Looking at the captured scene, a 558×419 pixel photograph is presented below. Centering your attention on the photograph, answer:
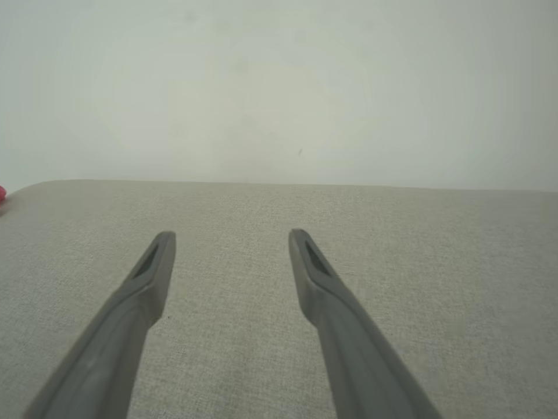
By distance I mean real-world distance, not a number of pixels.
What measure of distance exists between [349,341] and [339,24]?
511mm

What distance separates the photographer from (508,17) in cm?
42.5

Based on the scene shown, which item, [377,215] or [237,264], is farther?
[377,215]

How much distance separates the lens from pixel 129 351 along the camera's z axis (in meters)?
0.063

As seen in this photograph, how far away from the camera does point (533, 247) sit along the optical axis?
28.7 cm

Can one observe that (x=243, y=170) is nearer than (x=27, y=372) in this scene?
No

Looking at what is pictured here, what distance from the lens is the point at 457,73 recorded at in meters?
0.469

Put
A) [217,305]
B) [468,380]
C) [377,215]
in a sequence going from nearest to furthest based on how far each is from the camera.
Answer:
1. [468,380]
2. [217,305]
3. [377,215]

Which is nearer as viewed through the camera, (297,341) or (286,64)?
(297,341)

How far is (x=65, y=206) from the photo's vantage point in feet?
1.341

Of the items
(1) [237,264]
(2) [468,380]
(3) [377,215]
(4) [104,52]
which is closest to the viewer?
(2) [468,380]

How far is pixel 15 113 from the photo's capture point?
640 mm

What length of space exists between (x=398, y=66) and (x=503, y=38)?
5.40 inches

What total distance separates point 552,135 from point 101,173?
2.939 feet

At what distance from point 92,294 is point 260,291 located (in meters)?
0.162

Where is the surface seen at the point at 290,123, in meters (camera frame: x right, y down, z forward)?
(0.021, -0.160, 0.548)

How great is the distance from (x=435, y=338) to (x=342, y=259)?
0.319 feet

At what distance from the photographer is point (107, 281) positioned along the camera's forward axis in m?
0.259

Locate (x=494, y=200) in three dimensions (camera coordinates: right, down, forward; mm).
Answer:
(259, -10, 369)

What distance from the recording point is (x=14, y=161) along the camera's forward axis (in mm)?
715

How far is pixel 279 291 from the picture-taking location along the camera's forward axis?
0.797ft

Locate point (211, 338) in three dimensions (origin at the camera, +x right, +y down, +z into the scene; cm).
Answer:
(-5.1, 9.9, 20.7)

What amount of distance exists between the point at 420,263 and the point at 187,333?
0.212m
